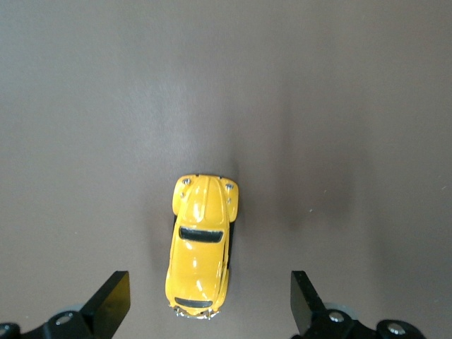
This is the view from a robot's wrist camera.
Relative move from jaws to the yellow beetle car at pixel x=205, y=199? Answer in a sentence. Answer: In the tool frame, the yellow beetle car at pixel x=205, y=199 is offset from the fingertips by 0.5 centimetres to the left, 4.3 centimetres up and 1.8 centimetres forward.
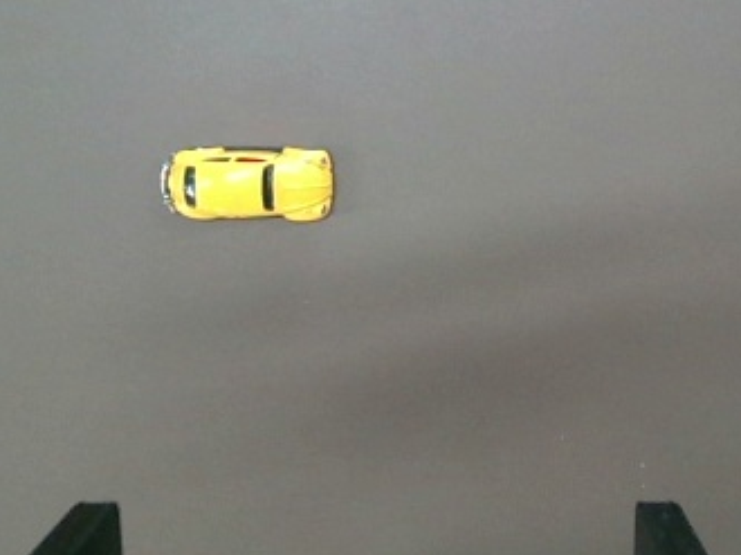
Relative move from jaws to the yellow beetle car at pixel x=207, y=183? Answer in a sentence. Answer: In the tool frame, the yellow beetle car at pixel x=207, y=183 is offset from the fingertips by 13.4 centimetres to the left, 3.1 centimetres up and 38.9 centimetres forward.
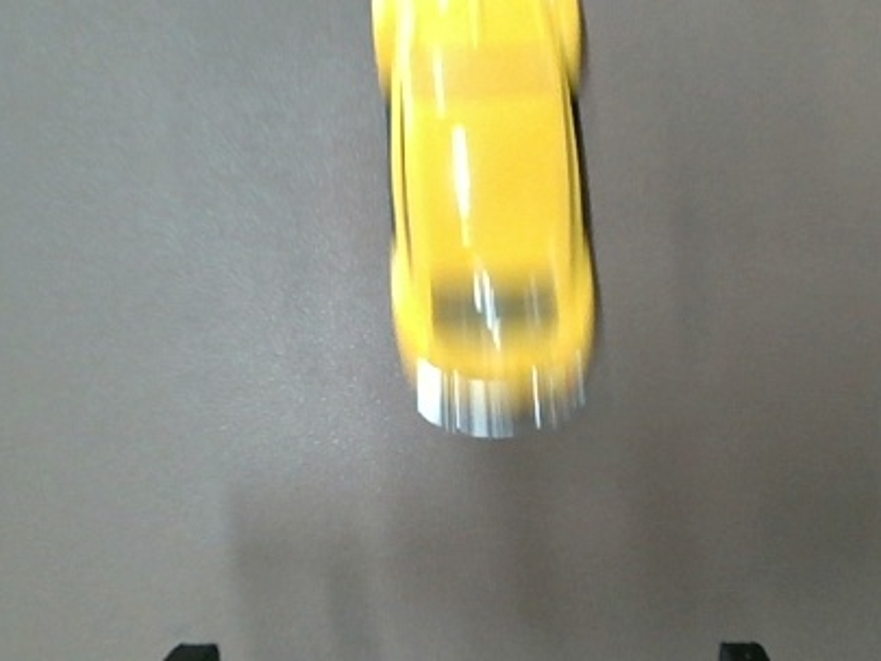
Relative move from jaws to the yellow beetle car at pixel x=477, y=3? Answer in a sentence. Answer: In the tool frame, the yellow beetle car at pixel x=477, y=3 is offset from the fingertips by 0.0 centimetres to the right, 13.2 centimetres up and 2.4 centimetres forward.
